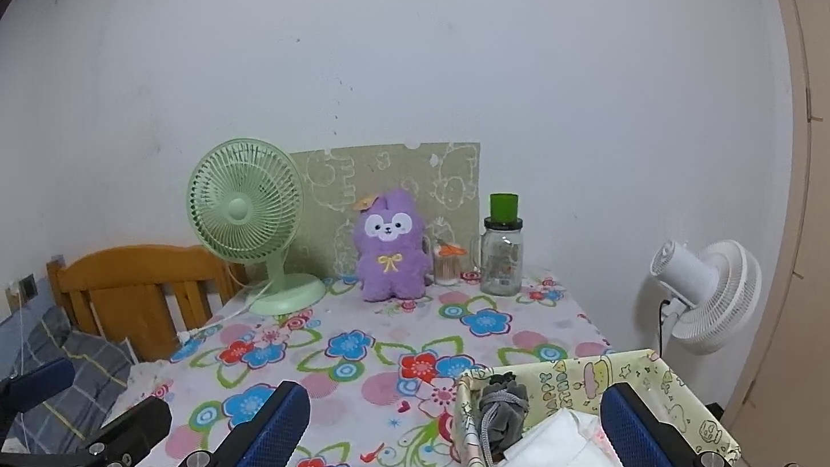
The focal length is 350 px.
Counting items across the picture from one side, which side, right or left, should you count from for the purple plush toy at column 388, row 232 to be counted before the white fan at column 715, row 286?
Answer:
Left.
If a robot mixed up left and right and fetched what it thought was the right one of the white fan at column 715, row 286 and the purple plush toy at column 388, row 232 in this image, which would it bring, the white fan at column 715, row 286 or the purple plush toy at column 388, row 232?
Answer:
The purple plush toy.
